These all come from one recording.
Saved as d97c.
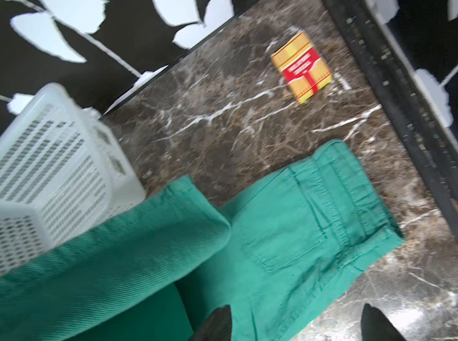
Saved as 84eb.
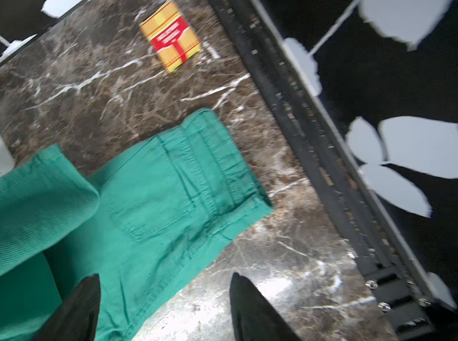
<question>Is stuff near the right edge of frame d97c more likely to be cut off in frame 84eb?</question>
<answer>no</answer>
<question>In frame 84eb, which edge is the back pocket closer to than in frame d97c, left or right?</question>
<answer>left</answer>
